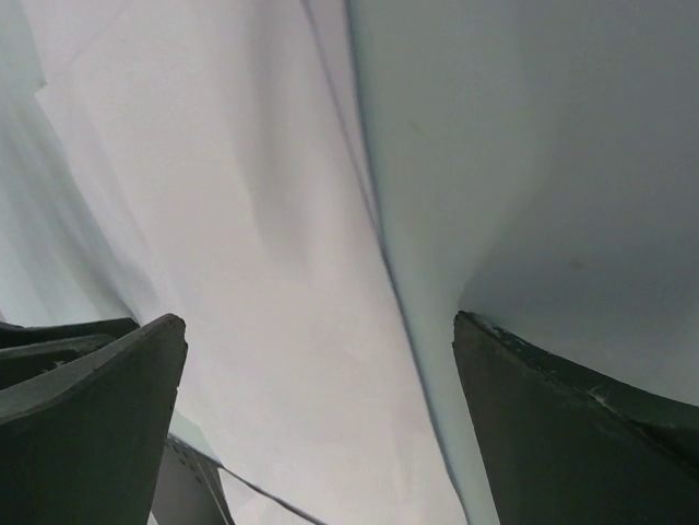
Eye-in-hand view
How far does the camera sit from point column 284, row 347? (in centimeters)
22.1 centimeters.
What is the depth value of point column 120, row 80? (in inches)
8.1 inches.
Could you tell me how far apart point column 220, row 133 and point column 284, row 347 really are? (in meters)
0.101 meters.
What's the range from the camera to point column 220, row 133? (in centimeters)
18.0 centimeters.
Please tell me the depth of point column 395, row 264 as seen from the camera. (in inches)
6.1 inches.
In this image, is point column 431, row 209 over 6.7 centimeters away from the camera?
Yes.
